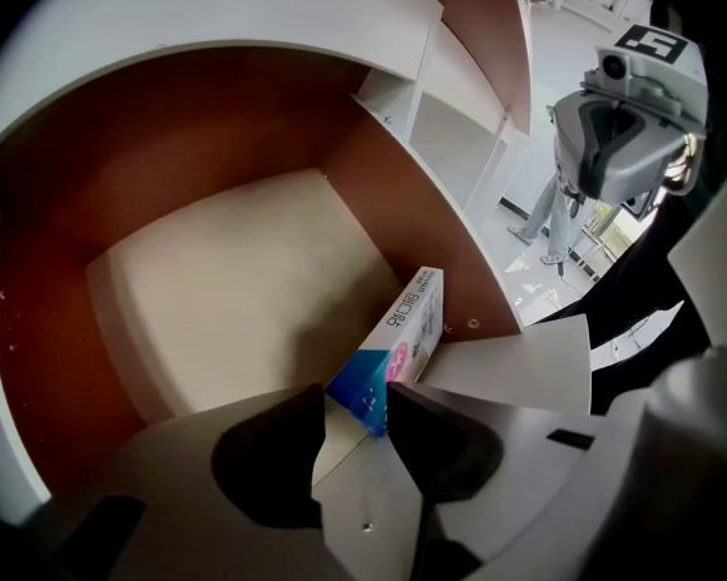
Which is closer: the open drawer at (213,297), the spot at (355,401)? The spot at (355,401).
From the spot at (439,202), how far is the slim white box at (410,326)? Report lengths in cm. 9.7 cm.
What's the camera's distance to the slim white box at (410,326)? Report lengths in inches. 4.9 in.
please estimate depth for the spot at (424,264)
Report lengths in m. 0.171 m.
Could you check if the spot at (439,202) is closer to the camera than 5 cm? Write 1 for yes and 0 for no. 0
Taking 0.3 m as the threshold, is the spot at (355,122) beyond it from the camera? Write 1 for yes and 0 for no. 0
